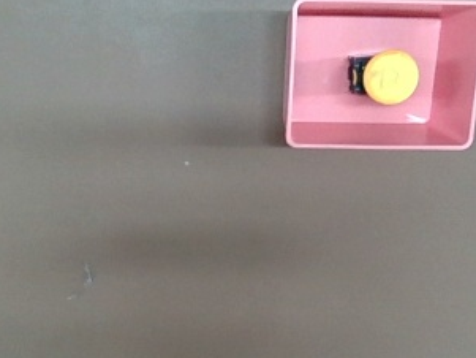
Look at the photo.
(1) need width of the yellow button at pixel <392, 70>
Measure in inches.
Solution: ~1.5 in
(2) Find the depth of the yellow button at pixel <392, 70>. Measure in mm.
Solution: ~437 mm
